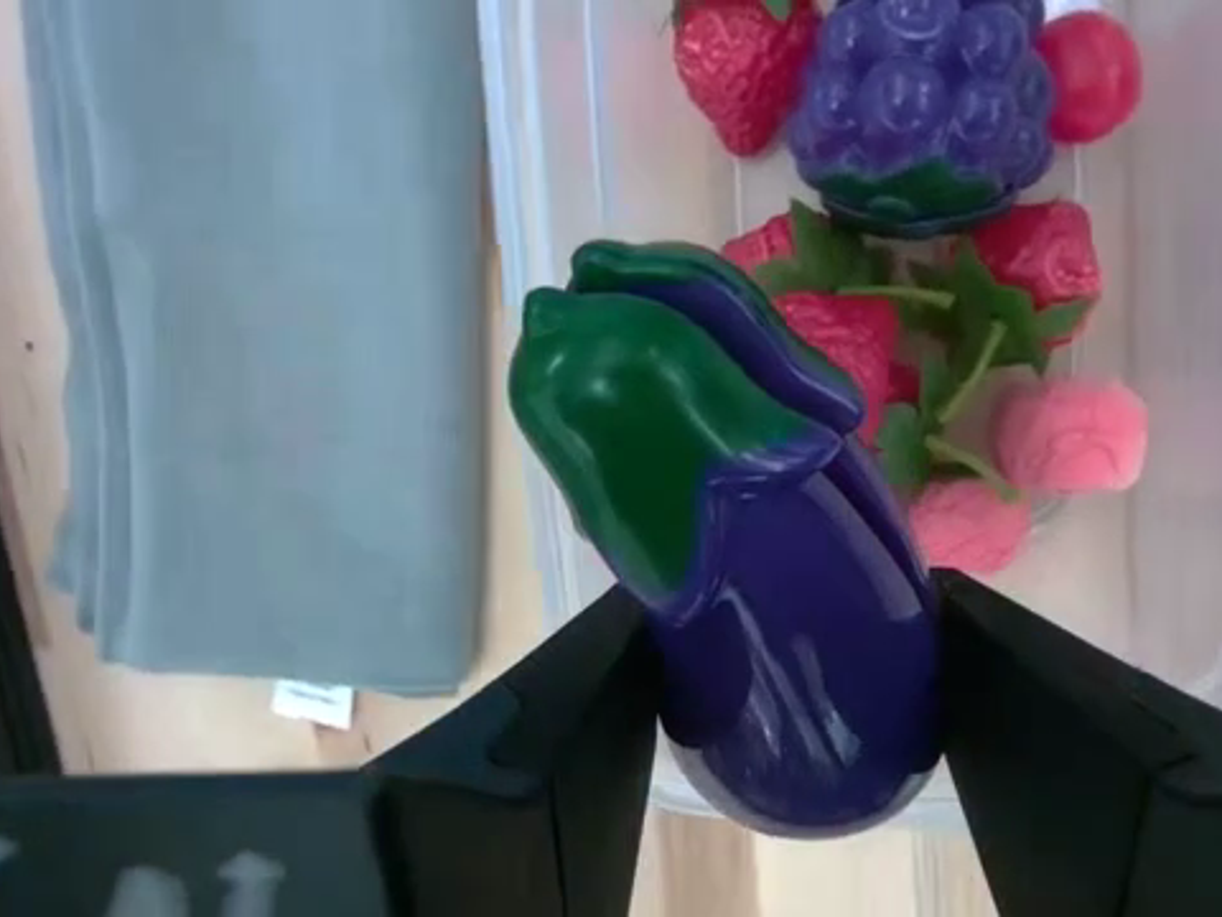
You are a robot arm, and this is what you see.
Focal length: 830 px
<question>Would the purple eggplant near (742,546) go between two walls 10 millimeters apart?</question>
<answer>no</answer>
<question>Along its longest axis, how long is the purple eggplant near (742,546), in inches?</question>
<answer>2.6 inches</answer>
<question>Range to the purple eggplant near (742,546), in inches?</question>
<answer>3.2 inches</answer>
